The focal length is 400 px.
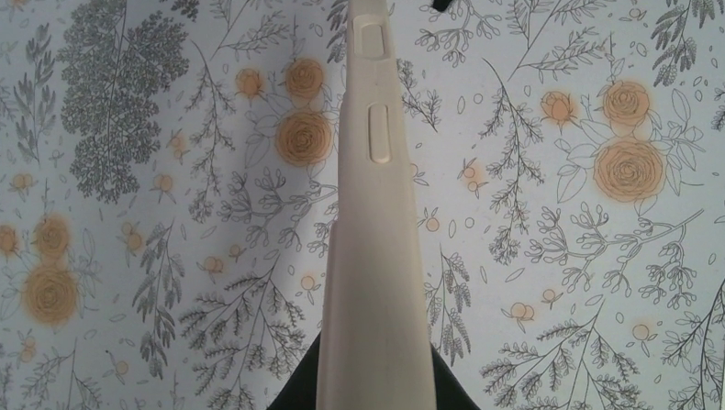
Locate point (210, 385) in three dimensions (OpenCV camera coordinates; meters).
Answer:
(-0.103, 0.122, 0.268)

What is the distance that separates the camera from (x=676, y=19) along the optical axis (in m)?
0.236

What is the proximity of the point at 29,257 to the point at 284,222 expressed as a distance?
0.199m

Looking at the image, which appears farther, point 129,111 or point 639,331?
point 129,111

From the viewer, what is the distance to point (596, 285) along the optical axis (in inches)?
9.31

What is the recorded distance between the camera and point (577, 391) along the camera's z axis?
23.5 cm

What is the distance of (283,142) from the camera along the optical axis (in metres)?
0.268

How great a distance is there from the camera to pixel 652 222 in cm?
23.4

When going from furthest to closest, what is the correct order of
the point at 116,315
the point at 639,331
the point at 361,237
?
the point at 116,315 → the point at 639,331 → the point at 361,237

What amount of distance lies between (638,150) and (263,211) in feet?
0.780

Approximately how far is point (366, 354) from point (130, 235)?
27.4 centimetres

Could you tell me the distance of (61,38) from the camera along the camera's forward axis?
0.297 metres

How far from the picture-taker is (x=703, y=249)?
22.9 cm

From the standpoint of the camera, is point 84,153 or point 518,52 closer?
point 518,52

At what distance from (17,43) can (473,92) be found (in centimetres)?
34.4

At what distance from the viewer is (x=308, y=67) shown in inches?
10.56

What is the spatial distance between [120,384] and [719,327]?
383 mm

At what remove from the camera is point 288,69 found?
0.887 feet

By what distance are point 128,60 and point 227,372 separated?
9.24 inches

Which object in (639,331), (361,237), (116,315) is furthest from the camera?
(116,315)

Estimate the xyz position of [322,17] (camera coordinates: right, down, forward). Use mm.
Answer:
(-27, -128, 268)

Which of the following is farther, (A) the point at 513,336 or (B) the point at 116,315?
(B) the point at 116,315

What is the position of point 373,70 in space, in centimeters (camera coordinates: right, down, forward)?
(0.2, -3.2, 9.3)
